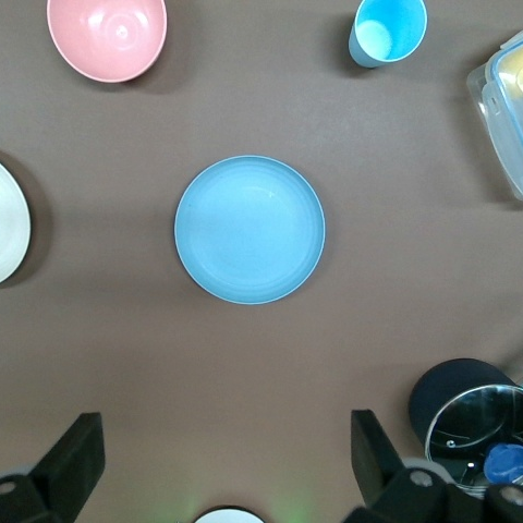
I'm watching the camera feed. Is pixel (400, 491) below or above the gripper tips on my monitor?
Pixel (400, 491) appears below the gripper tips in the photo.
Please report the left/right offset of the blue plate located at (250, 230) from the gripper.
Just about 0.6 centimeters right.
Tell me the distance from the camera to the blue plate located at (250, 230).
About 56.9 centimeters.
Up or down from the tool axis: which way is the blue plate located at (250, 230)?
It's up.
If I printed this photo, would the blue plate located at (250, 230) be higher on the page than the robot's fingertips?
Yes.
